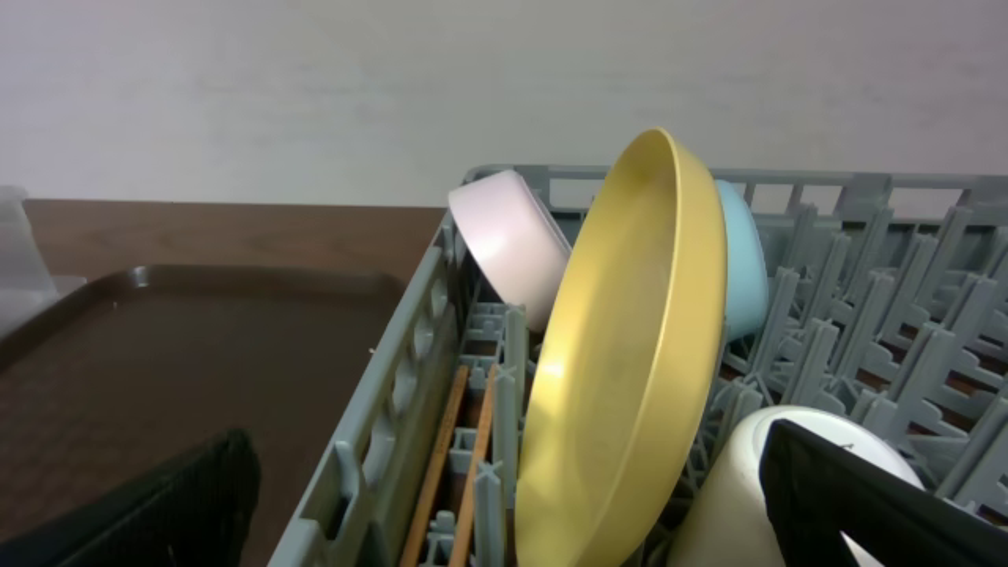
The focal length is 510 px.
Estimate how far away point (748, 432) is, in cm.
17.6
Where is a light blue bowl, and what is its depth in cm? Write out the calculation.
Pixel: (747, 296)
Edges: (739, 196), (748, 332)
Apparent span = √((748 - 739)² + (332 - 196)²) = 136 px
Real span ≈ 8.2 cm
Depth = focal length × real span / apparent span = 510 × 8.2 / 136 = 30.8 cm
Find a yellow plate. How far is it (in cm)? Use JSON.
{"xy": [632, 344], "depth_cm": 24.2}
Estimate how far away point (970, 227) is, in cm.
43.3
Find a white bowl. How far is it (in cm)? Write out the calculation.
Pixel: (520, 249)
Edges: (482, 270), (554, 223)
Apparent span = √((554 - 482)² + (270 - 223)²) = 86 px
Real span ≈ 5.6 cm
Depth = focal length × real span / apparent span = 510 × 5.6 / 86 = 33.2 cm
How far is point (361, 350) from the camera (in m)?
0.389
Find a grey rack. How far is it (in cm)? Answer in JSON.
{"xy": [876, 348], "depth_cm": 34.4}
